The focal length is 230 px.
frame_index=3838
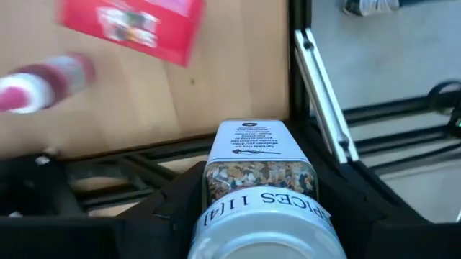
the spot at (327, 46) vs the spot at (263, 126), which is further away The spot at (327, 46)
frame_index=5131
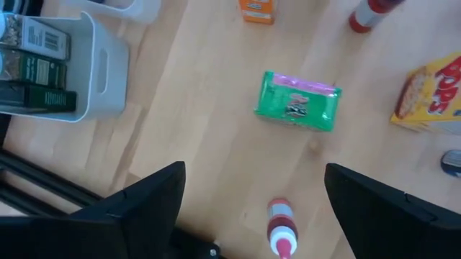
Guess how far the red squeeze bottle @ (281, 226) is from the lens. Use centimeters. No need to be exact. 25 cm
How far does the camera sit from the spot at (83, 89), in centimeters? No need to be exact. 37 cm
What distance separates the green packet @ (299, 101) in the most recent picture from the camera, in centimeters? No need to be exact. 20 cm
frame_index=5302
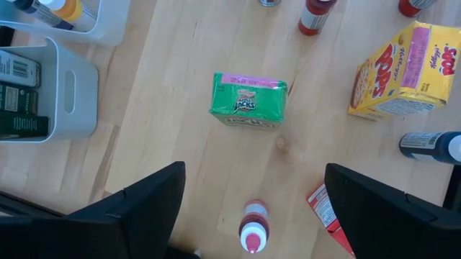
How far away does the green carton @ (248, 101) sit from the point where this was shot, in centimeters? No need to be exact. 22 cm
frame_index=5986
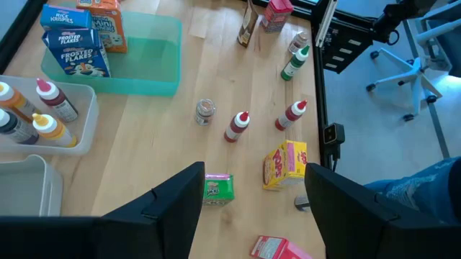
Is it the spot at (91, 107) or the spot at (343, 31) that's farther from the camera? The spot at (343, 31)
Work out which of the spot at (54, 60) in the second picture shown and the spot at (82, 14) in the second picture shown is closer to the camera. The spot at (82, 14) in the second picture shown
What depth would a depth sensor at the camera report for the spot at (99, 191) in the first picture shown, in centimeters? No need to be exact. 31 cm
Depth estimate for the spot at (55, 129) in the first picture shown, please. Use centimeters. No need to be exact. 27 cm
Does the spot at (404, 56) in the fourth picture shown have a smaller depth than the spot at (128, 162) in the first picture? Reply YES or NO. NO
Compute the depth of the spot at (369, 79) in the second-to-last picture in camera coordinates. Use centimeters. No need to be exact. 27 cm
